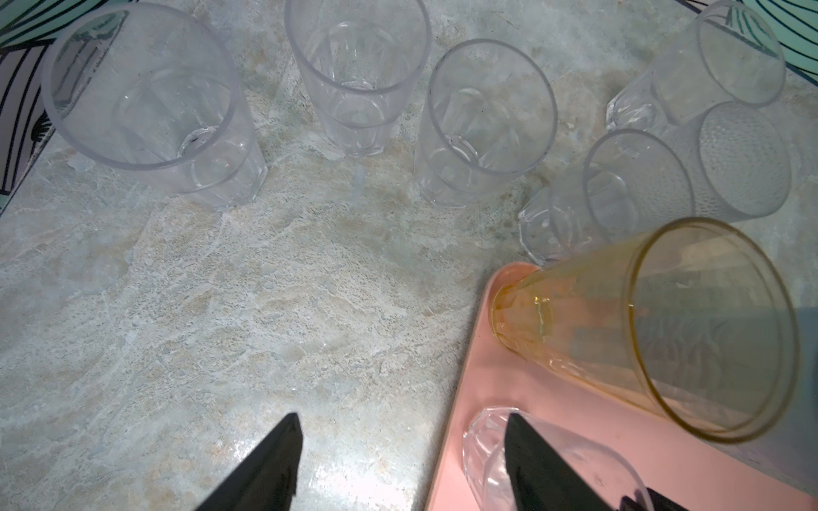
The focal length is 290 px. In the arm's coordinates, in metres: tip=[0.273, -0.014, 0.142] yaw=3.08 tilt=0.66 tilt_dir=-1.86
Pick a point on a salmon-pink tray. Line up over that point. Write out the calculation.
Salmon-pink tray: pixel (691, 472)
Spot straight below the gripper: (374, 358)
Gap right in the picture ≈ 0.287 m
Gap up in the picture ≈ -0.102 m
Picture right, in the arm's axes = (cos(yaw), sin(yaw)) = (cos(3.08), sin(3.08)) = (-0.998, 0.062)
Picture up, in the arm's axes = (-sin(yaw), cos(yaw)) = (-0.062, -0.998)
Move = gap right × picture right + gap up × picture up = 0.287 × (-0.998, 0.062) + (-0.102) × (-0.062, -0.998) = (-0.280, 0.120) m
New position = tip + move = (0.273, -0.014) + (-0.280, 0.120) = (-0.007, 0.106) m
Length of the move = √((-0.280)² + 0.120²) = 0.305 m
Lined up already (within 0.02 m)? 0.305 ≥ 0.02, so no
